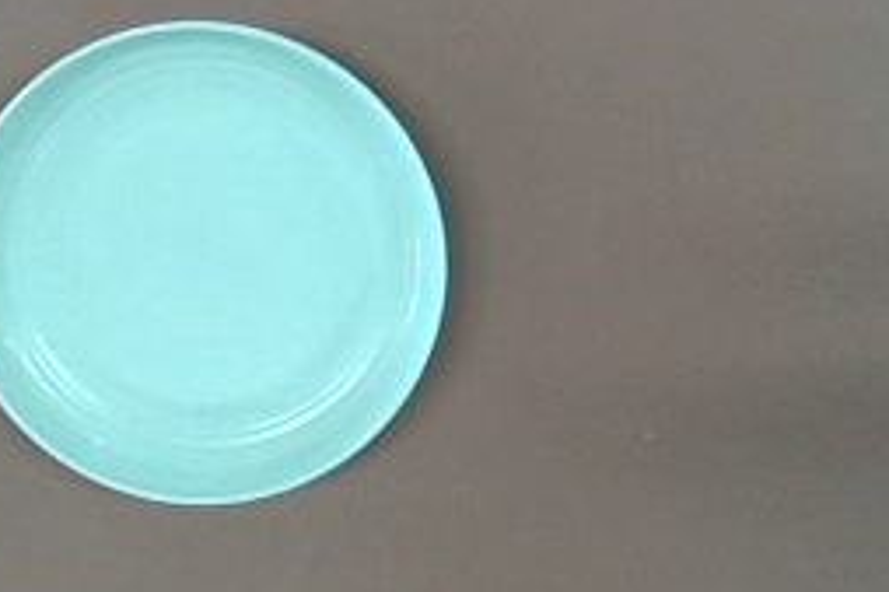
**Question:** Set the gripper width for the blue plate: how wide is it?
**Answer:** 198 millimetres.

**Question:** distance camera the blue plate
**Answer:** 561 millimetres.

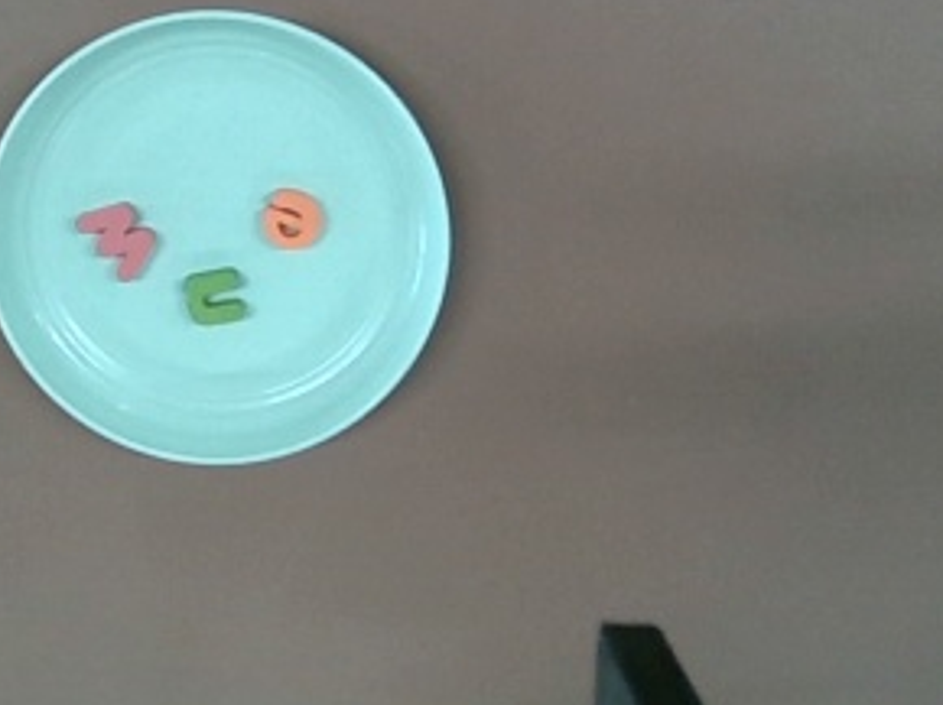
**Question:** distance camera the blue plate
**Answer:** 559 millimetres.

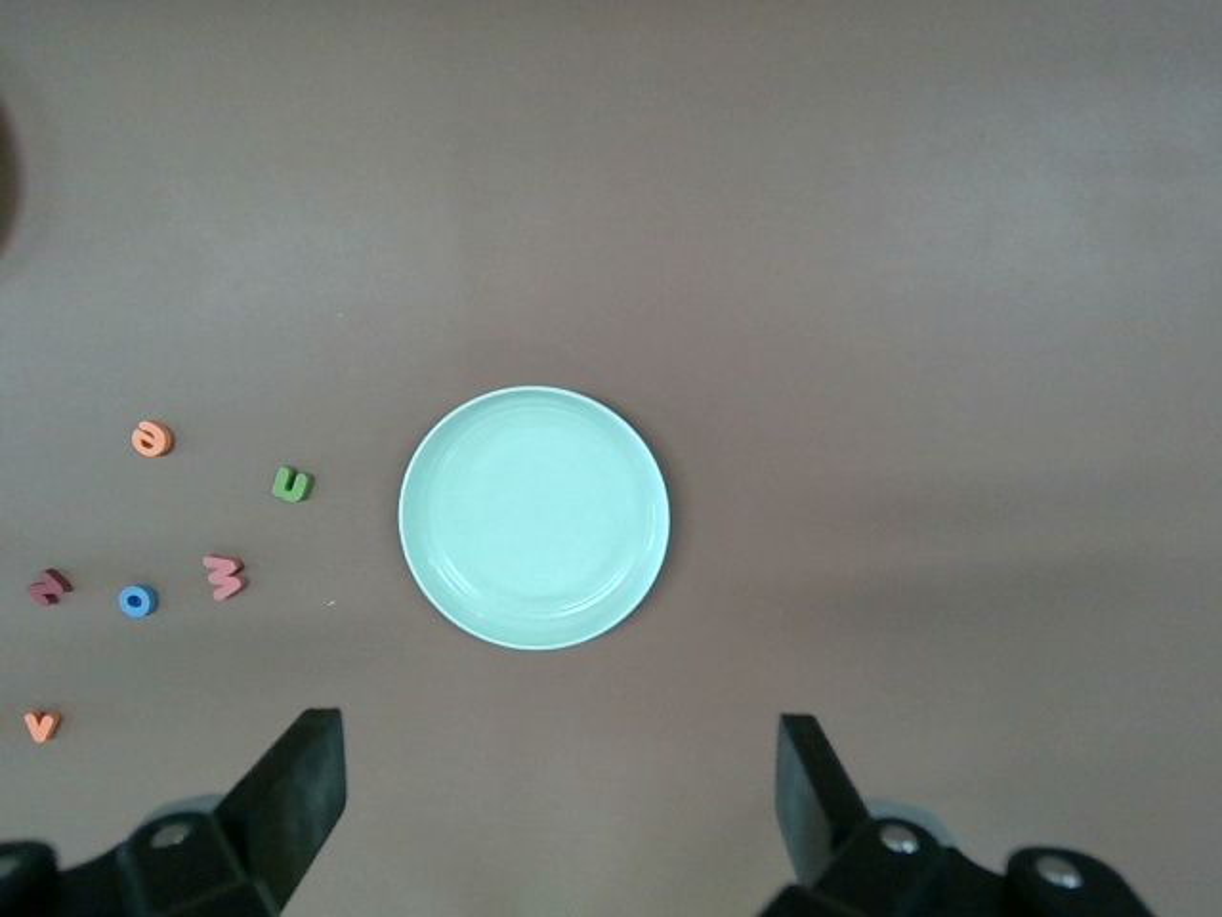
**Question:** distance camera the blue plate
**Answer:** 561 millimetres.

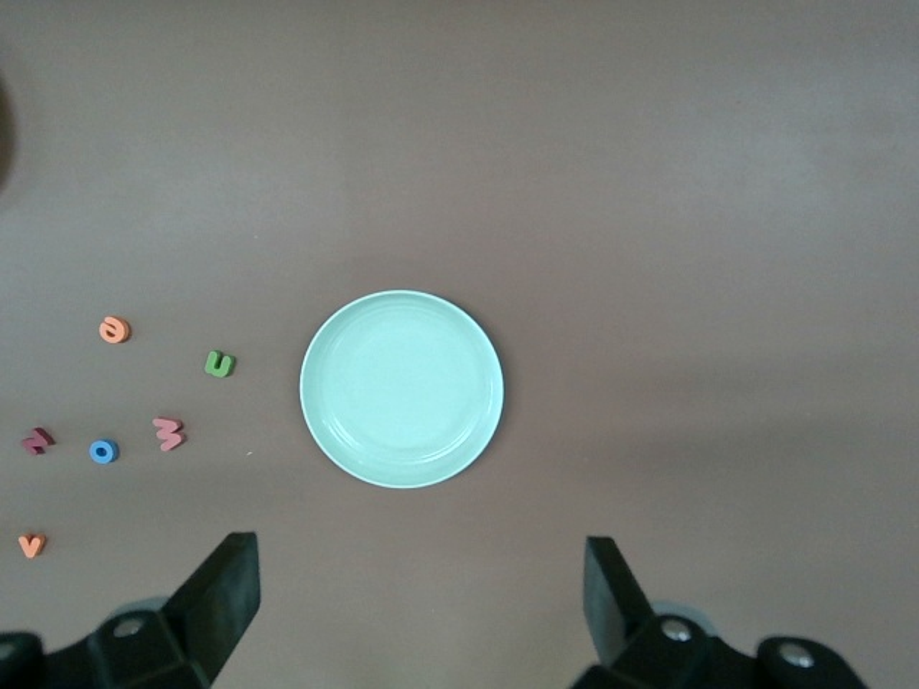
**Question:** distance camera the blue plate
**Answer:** 561 millimetres.

